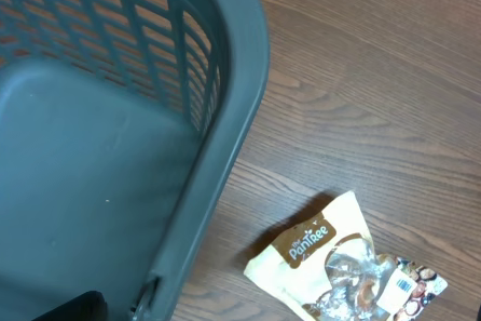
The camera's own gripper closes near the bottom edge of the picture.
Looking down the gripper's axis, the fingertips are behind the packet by 25 cm.
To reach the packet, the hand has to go right.
